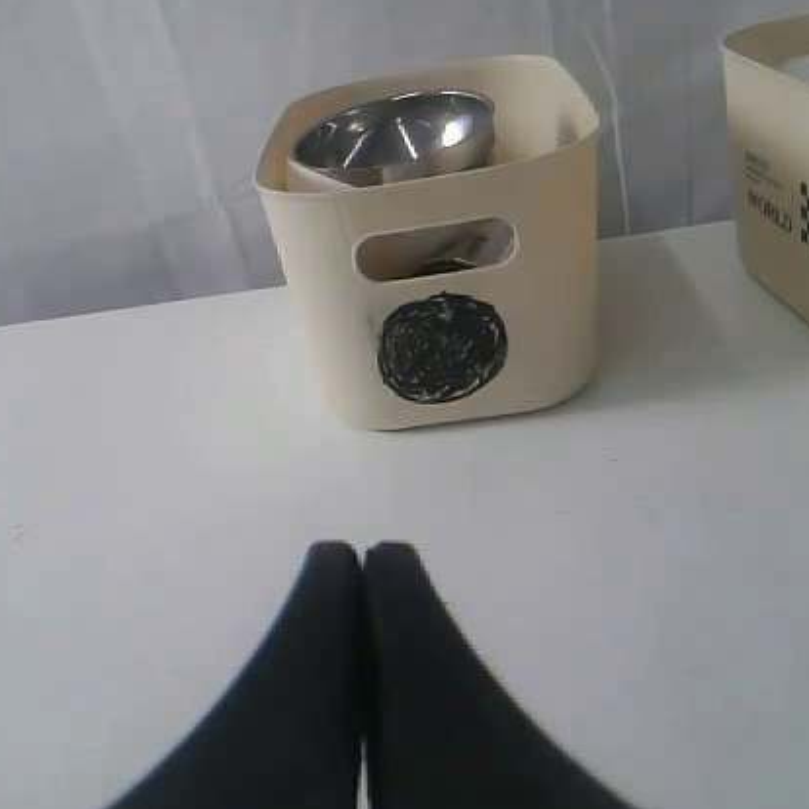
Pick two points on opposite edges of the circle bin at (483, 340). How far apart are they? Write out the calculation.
True span ≈ 15.6 cm
Edge pixels: (285, 275), (594, 218)
Span in the image = sqrt((594 - 285)^2 + (275 - 218)^2) = 314 px
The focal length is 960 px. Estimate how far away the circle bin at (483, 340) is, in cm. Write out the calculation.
Distance from the camera = focal length * true span / span in the image = 960 * 15.6 / 314 = 47.7 cm
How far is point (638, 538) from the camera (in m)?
0.412
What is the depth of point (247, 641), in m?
0.399
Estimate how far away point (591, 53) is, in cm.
70.8
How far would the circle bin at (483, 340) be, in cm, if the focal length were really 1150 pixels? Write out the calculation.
Distance from the camera = focal length * true span / span in the image = 1150 * 15.6 / 314 = 57.1 cm
